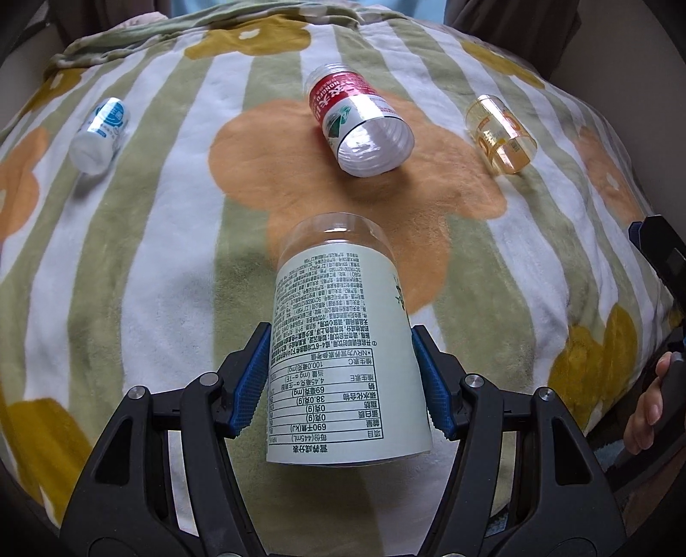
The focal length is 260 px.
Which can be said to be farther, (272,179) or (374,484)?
(272,179)

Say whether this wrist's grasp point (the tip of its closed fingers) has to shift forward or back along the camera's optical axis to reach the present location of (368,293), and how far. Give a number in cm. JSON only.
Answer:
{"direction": "back", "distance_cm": 2.6}

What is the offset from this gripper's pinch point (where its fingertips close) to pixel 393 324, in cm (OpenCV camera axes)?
(2.0, -1.1, -3.2)

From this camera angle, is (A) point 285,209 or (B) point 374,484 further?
(A) point 285,209

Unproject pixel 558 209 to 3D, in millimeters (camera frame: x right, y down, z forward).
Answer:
(249, -63, 225)

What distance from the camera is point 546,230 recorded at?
203 mm

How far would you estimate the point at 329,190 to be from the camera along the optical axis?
0.646 ft

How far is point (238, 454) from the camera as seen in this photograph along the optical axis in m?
0.108

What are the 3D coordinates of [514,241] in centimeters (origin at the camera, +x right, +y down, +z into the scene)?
(14.6, -1.9, 19.1)

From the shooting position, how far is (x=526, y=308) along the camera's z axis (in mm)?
160

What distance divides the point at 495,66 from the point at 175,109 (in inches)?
23.36

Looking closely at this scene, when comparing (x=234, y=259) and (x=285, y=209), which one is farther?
(x=285, y=209)

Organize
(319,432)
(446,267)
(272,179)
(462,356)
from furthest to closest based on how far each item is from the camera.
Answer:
(272,179) > (446,267) > (462,356) > (319,432)

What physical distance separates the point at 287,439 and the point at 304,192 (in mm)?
166

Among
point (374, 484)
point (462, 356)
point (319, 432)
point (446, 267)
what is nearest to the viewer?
point (319, 432)

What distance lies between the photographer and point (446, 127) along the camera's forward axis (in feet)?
0.846

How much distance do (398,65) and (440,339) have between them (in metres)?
0.409

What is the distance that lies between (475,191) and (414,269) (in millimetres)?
110

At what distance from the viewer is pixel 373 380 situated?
79mm

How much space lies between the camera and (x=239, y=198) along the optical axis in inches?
7.21

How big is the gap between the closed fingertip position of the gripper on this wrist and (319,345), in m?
0.043

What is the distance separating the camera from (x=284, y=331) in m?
0.101

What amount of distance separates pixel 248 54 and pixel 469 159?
1.212 ft

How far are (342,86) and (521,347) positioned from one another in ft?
0.804

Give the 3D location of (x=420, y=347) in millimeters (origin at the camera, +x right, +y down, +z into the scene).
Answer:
(31, 33, 97)

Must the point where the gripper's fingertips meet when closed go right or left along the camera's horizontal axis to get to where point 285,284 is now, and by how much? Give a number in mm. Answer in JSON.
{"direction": "left", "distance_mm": 25}

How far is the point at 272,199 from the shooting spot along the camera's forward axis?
0.613ft
